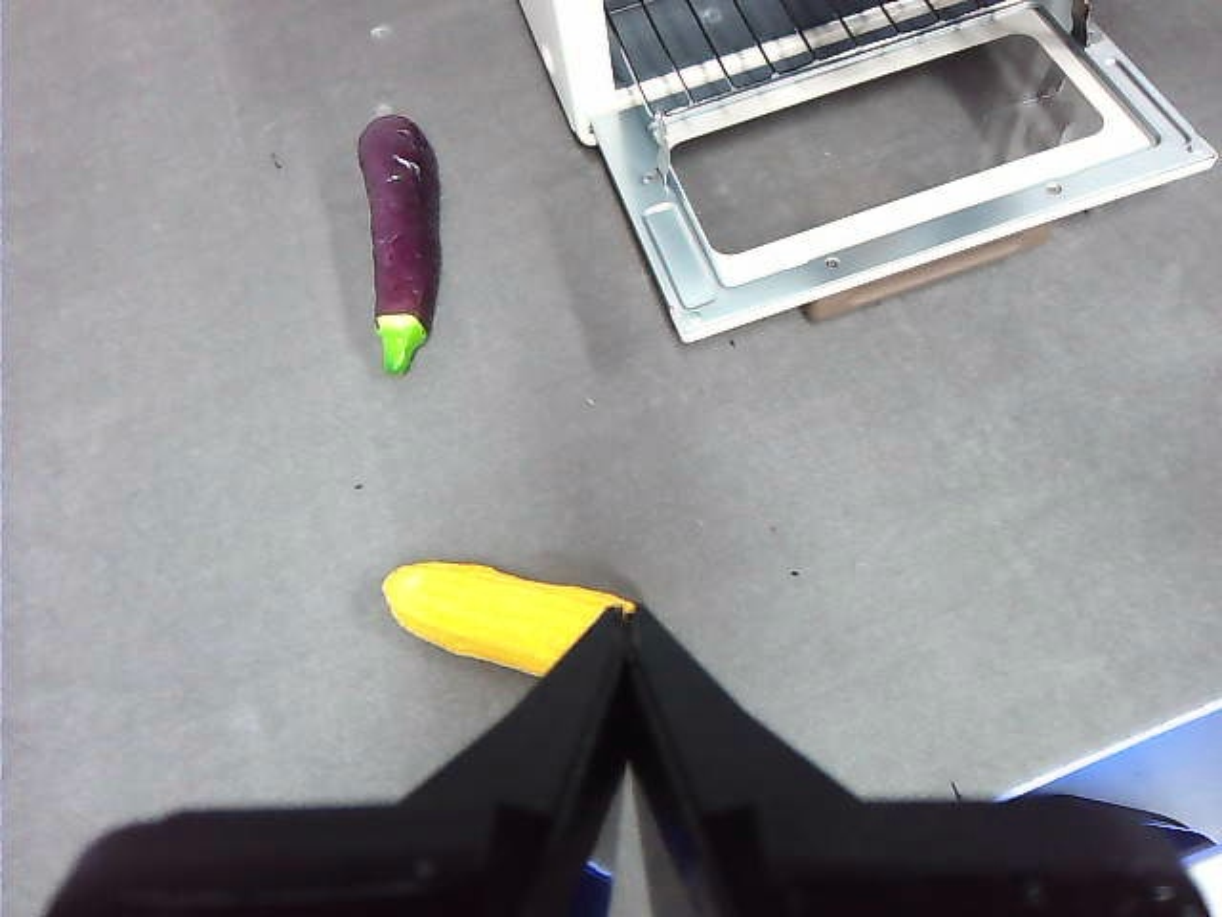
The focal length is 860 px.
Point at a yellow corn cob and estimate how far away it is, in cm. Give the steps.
Location: (472, 610)
Edge pixels: (494, 661), (513, 577)
Size in the image = √((513 - 494)² + (661 - 577)²) = 86 px
Real size ≈ 3.9 cm
Depth = focal length · real size / size in the image = 860 · 3.9 / 86 = 39.0 cm
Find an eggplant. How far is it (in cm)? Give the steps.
Location: (396, 157)
Edge pixels: (372, 246), (437, 240)
Size in the image = √((437 - 372)² + (246 - 240)²) = 65 px
Real size ≈ 3.8 cm
Depth = focal length · real size / size in the image = 860 · 3.8 / 65 = 50.3 cm
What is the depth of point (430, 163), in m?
0.540
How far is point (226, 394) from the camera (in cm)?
50.5
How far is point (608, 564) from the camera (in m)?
0.439
